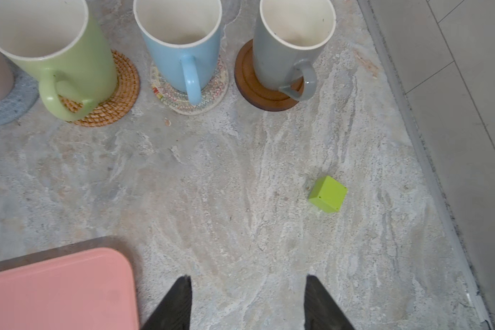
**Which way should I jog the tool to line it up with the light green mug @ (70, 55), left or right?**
My answer: left.

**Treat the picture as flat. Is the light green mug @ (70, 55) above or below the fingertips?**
In the picture, the light green mug @ (70, 55) is above the fingertips.

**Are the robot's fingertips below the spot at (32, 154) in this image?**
Yes.

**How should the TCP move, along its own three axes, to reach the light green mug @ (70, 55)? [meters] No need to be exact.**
You'd move 0.16 meters to the left, 0.06 meters up and 0.16 meters forward.

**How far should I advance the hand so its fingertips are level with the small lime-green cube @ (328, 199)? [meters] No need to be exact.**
0.17 meters more.

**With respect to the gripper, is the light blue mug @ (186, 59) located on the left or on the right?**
The answer is left.

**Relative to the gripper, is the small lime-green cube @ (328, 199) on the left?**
no

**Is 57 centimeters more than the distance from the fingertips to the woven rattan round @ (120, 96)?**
yes

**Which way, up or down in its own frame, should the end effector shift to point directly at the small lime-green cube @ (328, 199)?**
It's down in the gripper's frame.

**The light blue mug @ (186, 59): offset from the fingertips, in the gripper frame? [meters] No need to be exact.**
Using the gripper's own axes, the move from the fingertips to the light blue mug @ (186, 59) is 0.06 meters to the left, 0.06 meters up and 0.18 meters forward.

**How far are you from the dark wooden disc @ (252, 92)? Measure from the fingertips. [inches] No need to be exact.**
Something like 10 inches.

